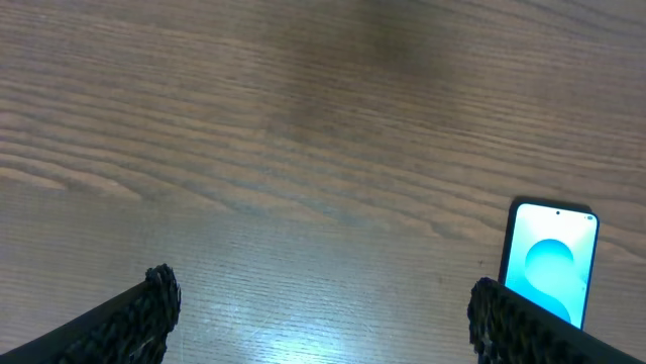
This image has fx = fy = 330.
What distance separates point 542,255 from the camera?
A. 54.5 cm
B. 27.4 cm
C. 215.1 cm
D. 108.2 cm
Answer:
B. 27.4 cm
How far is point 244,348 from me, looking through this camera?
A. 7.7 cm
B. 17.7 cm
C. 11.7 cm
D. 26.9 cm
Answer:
D. 26.9 cm
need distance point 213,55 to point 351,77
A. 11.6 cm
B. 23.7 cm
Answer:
A. 11.6 cm
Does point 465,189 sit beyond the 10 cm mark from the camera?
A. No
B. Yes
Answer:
B. Yes
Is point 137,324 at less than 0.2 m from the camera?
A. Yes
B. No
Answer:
A. Yes
